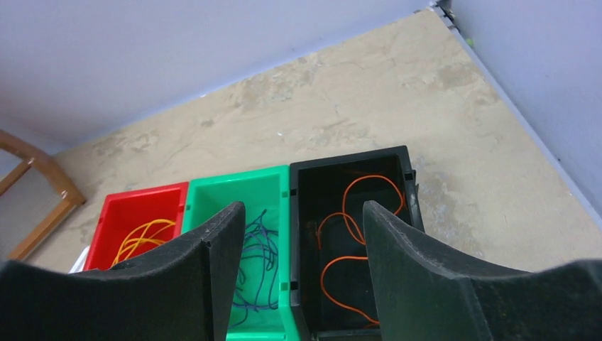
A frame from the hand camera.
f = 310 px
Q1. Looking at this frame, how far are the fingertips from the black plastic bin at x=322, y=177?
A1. 17.8 centimetres

